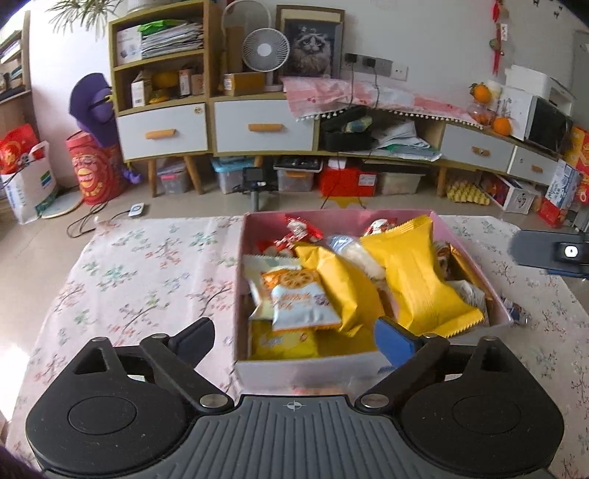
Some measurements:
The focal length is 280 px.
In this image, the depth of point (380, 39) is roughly 0.918 m.
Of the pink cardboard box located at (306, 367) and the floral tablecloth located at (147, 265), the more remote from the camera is the floral tablecloth.
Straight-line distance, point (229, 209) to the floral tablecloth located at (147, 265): 0.738 m.
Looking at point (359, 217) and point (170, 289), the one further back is point (359, 217).
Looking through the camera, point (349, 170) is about 1.051 m away.
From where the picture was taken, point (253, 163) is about 1.037 m away.
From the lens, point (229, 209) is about 1.019 m away.
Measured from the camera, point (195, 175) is 1.037 m away.
